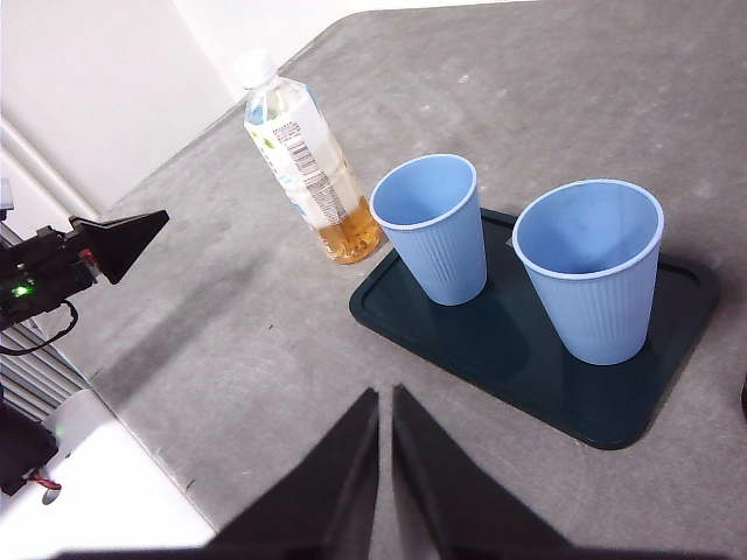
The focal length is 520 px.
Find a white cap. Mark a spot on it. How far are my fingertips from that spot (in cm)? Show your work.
Where the fingertips would meet: at (387, 404), depth ≈ 12.3 cm
White cap: at (255, 67), depth ≈ 40.0 cm
Forward = object depth - fingertip depth = 40.0 - 12.3 = 27.7 cm
Right of the fingertips ≈ -9.8 cm
Down from the fingertips ≈ -19.0 cm
Distance = sqrt(forward^2 + right^2 + down^2) = sqrt(27.7^2 + (-9.8)^2 + (-19.0)^2) = 35.0 cm
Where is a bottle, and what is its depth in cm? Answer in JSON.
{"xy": [286, 125], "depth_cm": 41.1}
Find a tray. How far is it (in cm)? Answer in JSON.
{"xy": [496, 341], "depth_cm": 40.4}
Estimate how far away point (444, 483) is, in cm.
8.0
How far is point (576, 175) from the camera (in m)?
0.49
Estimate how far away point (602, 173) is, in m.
0.48
